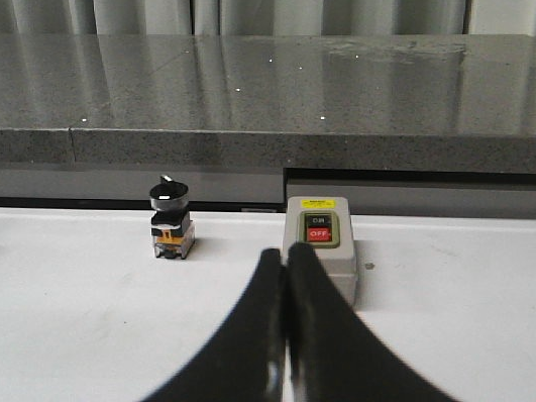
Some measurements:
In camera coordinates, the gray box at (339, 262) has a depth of 14.9 in.
